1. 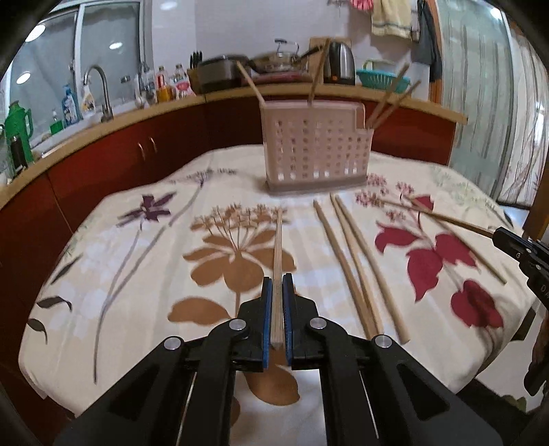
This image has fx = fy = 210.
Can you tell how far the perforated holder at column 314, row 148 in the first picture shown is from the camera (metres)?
Somewhere near 0.295 m.
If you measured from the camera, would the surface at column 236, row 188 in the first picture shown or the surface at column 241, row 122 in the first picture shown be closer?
The surface at column 236, row 188 in the first picture shown, it seems.
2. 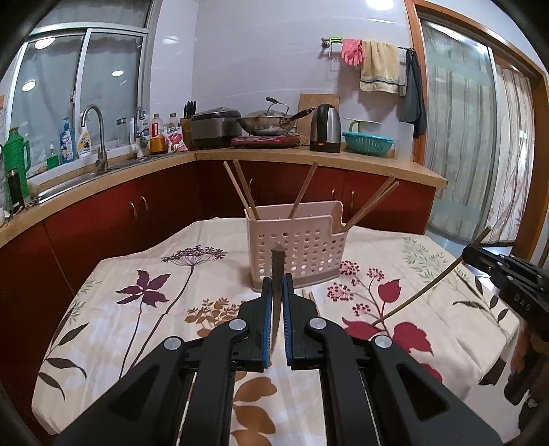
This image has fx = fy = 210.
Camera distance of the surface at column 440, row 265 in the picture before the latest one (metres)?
About 0.201 m from the camera.
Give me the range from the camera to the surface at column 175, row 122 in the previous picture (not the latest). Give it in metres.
0.744 m from the camera.
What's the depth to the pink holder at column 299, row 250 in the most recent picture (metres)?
The depth is 0.356 m.
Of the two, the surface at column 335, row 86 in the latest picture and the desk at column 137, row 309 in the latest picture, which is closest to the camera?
The desk at column 137, row 309 in the latest picture is nearer the lens.
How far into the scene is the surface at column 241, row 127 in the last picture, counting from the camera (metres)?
Close to 1.121 m.
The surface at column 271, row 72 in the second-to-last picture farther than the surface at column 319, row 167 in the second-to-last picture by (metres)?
Estimated 0.503 m.
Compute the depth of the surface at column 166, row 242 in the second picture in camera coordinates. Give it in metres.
0.604 m.
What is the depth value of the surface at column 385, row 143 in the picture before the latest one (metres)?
Its depth is about 0.657 m.
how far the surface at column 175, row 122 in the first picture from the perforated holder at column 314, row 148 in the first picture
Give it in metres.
It comes to 0.747 m.
